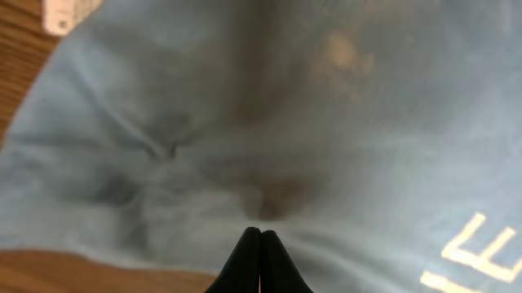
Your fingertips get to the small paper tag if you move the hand 6.4 centimeters to the left, 7.4 centimeters up and 2.7 centimeters forward.
